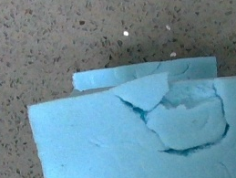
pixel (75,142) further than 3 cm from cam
yes
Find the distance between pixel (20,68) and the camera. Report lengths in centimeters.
21.5 cm, roughly.
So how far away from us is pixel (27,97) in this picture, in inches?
I'd say 8.4 in.
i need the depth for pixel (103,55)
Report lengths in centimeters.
21.0 cm from the camera.
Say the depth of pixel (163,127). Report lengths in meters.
It's 0.064 m away.
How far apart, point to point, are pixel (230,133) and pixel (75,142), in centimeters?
approx 2.8 cm
